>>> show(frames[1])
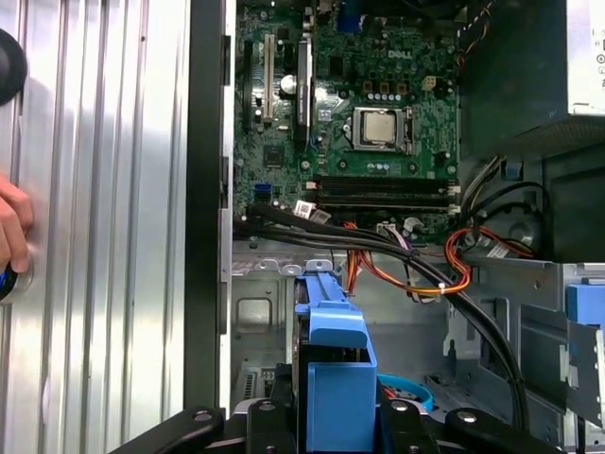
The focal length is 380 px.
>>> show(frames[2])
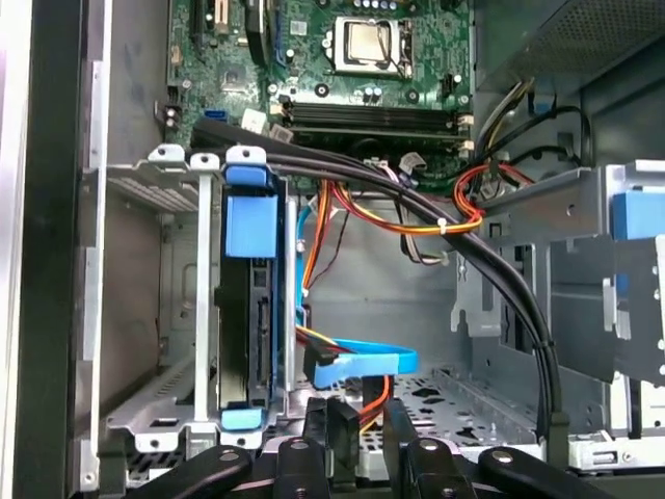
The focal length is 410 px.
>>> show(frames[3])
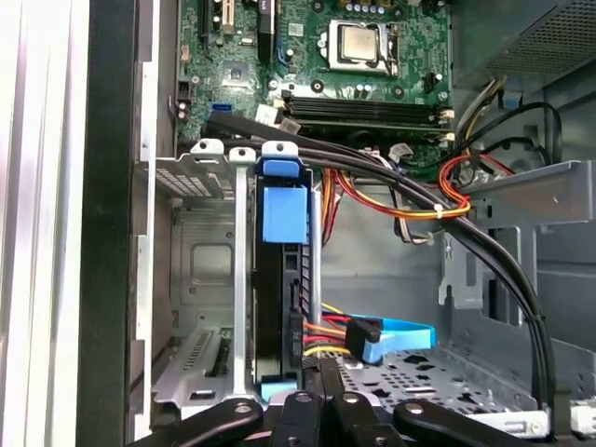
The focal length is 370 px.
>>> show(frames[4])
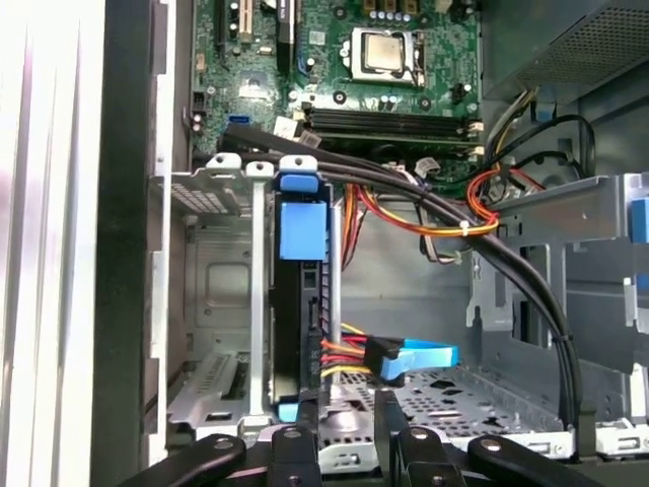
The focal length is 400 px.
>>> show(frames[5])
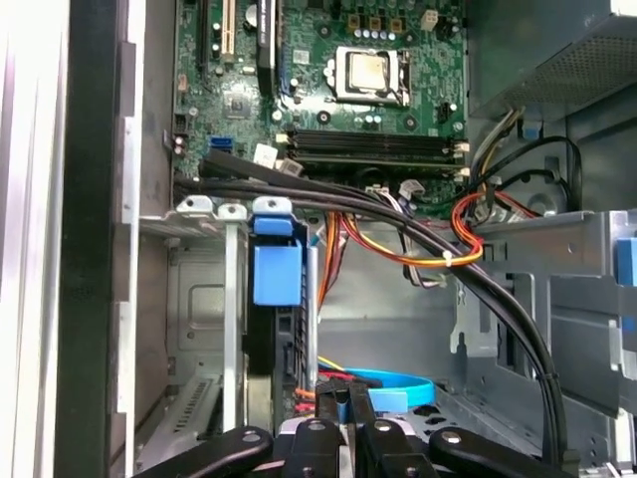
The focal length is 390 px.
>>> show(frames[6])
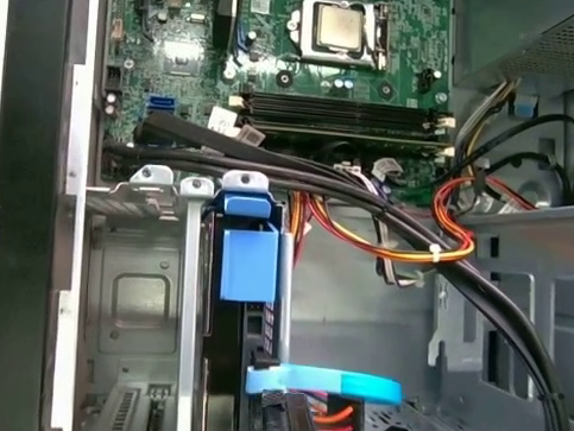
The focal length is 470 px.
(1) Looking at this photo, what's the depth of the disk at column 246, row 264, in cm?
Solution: 17.3 cm
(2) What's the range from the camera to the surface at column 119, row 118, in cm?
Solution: 30.0 cm
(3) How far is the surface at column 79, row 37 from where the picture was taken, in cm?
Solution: 15.4 cm
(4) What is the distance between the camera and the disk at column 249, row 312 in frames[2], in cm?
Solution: 18.2 cm
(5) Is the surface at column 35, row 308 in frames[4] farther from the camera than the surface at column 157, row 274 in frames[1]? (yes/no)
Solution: No
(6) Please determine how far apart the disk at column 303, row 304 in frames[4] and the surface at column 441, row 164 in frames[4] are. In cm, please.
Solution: 21.5 cm
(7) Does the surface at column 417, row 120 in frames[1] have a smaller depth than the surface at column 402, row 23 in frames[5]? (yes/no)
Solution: No
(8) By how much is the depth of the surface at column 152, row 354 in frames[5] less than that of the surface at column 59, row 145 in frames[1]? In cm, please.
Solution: 11.8 cm
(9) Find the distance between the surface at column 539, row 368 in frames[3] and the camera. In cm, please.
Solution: 20.6 cm
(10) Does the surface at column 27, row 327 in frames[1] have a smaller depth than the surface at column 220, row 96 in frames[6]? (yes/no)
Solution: No
